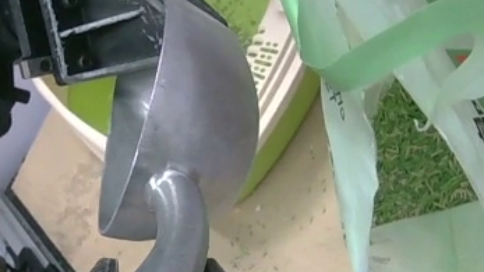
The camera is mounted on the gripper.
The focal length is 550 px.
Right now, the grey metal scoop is 5 cm from the gripper tips.
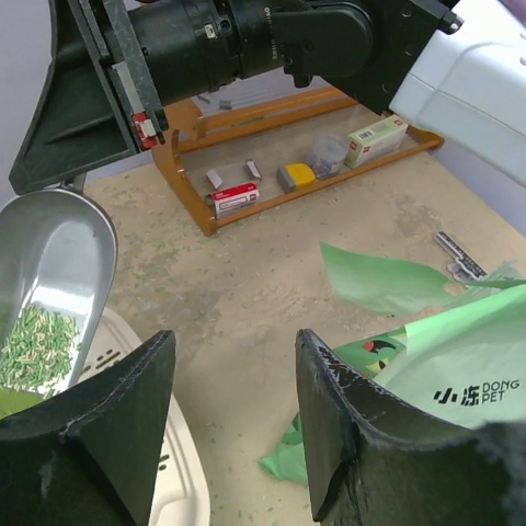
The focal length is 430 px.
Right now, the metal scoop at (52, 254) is 19 cm from the gripper tips.
